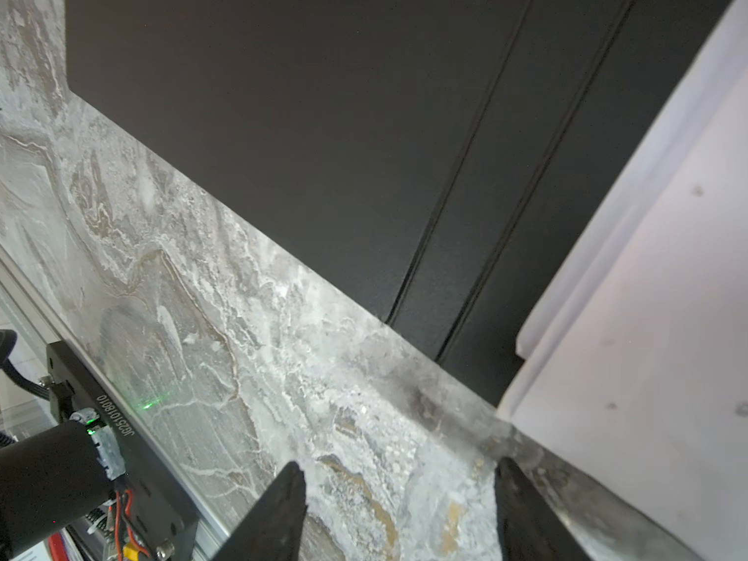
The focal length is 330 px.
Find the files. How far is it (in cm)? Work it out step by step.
Pixel: (712, 359)
Endpoints: (694, 60), (694, 551)
Apparent size = 551 - 60 = 491 px
Physical size ≈ 10.1 cm
Distance from the camera = focal length * physical size / apparent size = 330 * 10.1 / 491 = 6.8 cm
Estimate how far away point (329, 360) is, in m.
0.130
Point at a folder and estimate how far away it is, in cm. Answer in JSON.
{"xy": [353, 153], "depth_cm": 10.5}
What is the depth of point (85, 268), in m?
0.228
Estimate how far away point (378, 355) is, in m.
0.117
